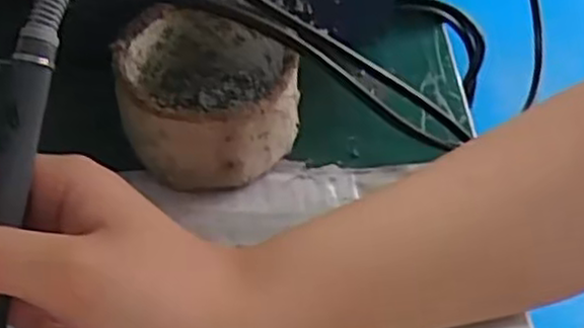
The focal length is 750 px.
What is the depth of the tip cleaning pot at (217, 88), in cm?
35.4
